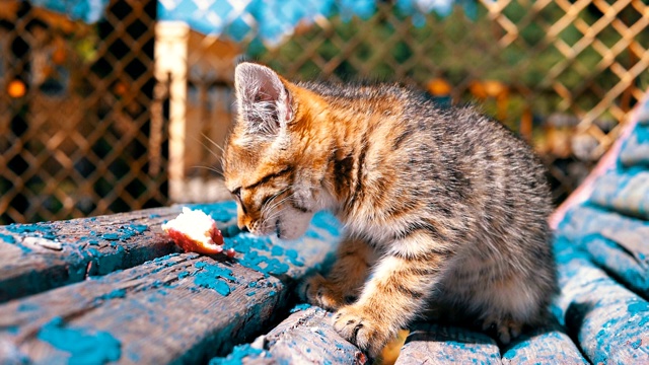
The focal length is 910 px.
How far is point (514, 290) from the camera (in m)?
0.593
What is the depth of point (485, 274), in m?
0.596
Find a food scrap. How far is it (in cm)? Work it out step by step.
Location: (196, 233)
Opposite edges: (170, 220), (235, 252)
Apparent size = √((235 − 170)² + (252 − 220)²) = 72 px
Physical size ≈ 4.2 cm
Depth = focal length × physical size ÷ apparent size = 910 × 4.2 ÷ 72 = 53.1 cm
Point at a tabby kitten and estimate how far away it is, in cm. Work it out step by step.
Location: (393, 203)
Opposite edges: (238, 115), (552, 291)
Apparent size = √((552 − 238)² + (291 − 115)²) = 360 px
Physical size ≈ 22.6 cm
Depth = focal length × physical size ÷ apparent size = 910 × 22.6 ÷ 360 = 57.1 cm
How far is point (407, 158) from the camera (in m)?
0.552
